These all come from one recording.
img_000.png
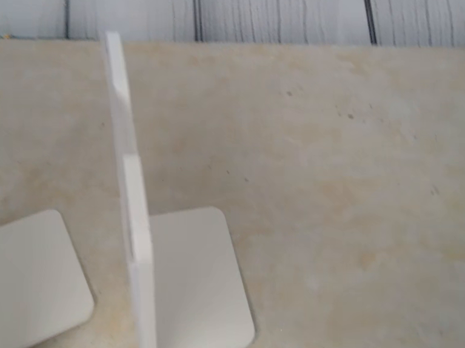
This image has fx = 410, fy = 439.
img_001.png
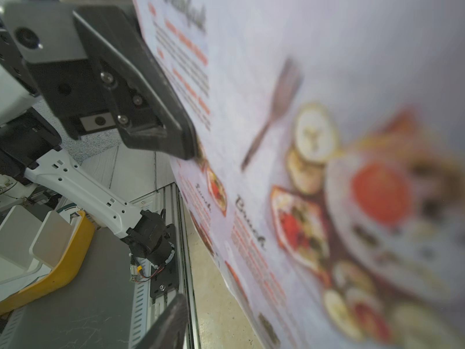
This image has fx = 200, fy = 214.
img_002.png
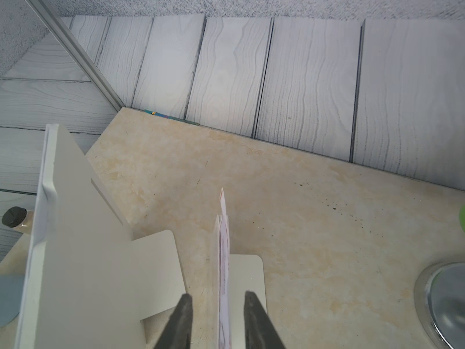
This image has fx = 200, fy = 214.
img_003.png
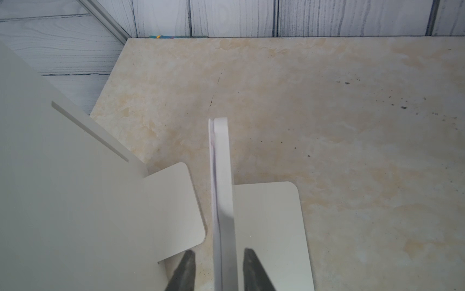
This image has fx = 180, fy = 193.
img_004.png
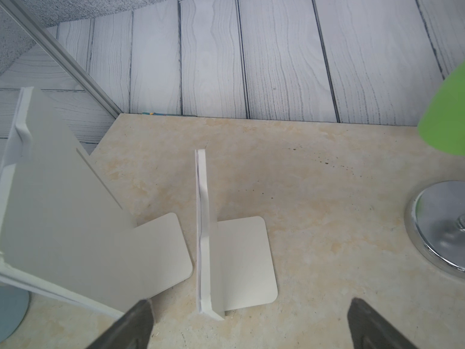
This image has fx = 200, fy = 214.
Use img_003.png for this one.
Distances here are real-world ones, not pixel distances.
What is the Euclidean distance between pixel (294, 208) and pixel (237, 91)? Around 22.4 cm.
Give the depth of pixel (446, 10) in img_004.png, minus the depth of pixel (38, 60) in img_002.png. -22.4 cm.
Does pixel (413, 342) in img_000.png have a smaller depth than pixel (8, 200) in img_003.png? No.
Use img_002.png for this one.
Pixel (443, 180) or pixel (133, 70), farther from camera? Pixel (133, 70).
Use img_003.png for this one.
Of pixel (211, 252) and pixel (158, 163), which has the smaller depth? Pixel (211, 252).
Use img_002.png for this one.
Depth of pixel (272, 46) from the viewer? Around 36.4 cm.
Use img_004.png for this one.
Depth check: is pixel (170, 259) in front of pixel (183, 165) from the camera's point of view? Yes.
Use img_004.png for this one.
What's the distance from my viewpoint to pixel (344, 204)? Around 35.4 cm.
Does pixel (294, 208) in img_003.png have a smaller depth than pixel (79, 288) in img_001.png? Yes.
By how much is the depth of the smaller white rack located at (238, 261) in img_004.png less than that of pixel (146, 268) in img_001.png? 15.7 cm.
